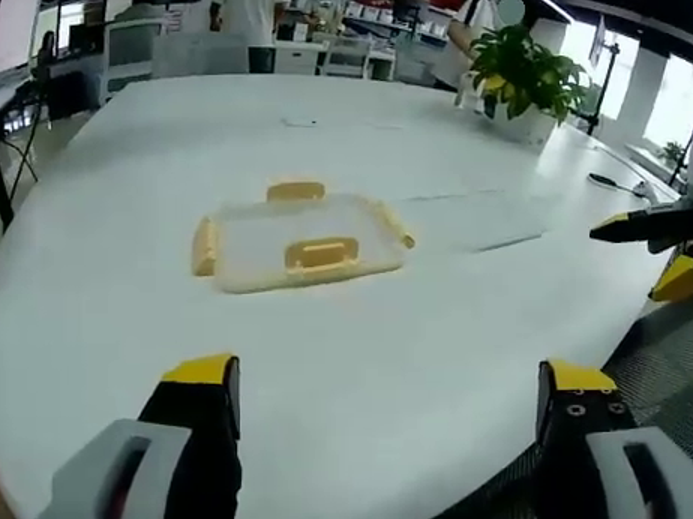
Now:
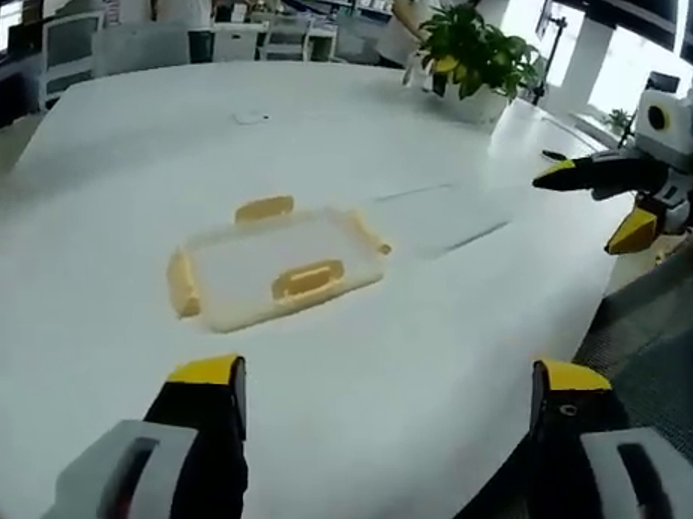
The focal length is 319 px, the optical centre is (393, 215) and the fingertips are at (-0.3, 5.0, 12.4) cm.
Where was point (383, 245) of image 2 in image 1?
[405, 236]
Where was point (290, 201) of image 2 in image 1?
[321, 188]
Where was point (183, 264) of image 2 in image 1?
[208, 227]
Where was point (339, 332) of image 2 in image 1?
[347, 309]
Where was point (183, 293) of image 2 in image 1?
[201, 253]
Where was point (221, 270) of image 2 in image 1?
[244, 241]
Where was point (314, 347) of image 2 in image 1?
[318, 319]
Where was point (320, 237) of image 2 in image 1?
[345, 222]
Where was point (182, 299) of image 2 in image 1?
[199, 259]
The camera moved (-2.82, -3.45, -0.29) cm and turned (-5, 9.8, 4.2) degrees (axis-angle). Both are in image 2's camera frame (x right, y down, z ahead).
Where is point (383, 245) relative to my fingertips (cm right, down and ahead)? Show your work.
In image 1: (405, 236)
Lens distortion: small
Corrected for the turn = (405, 236) rotated by (5, -9.8, -4.2) degrees = (351, 209)
Parallax in y = 209 - 245 = -36 px
Pixels from centre = 209 - 215 = -6 px
Depth = (focal length * move down - pixels from centre * move ahead) / parallax = (319 * (-3.45) - (-6) * (-0.29)) / (-36) = (-1100.55 - 1.74) / (-36) = -1102.29 / (-36) = 30.6 cm
Right of the camera = (x - centre x) * depth / focal length = (383 - 393) * 30.6 / 319 = -1.0 cm
Down from the camera = (y - centre y) * depth / focal length = (245 - 215) * 30.6 / 319 = 2.9 cm
From the fingertips = (right, down, depth) - fingertips = (-1.0, 2.9, 30.6) - (-0.3, 5.0, 12.4) = (-0.7, -2.1, 18.2) cm
Would closing now pinch that exact spot? no
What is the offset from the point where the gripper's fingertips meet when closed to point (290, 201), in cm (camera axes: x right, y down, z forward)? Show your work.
In image 1: (321, 188)
Lens distortion: small
Corrected for the turn = (321, 188) rotated by (5, -9.8, -4.2) degrees = (257, 165)
Parallax in y = 165 - 201 = -36 px
Pixels from centre = 165 - 215 = -50 px
Depth = (focal length * move down - pixels from centre * move ahead) / parallax = (319 * (-3.45) - (-50) * (-0.29)) / (-36) = (-1100.55 - 14.5) / (-36) = -1115.05 / (-36) = 31.0 cm
Right of the camera ≈ -10.4 cm
Down from the camera ≈ -1.4 cm
From the fingertips = (right, down, depth) - fingertips = (-10.4, -1.4, 31.0) - (-0.3, 5.0, 12.4) = (-10.1, -6.4, 18.6) cm
Would closing now pinch that exact spot? no
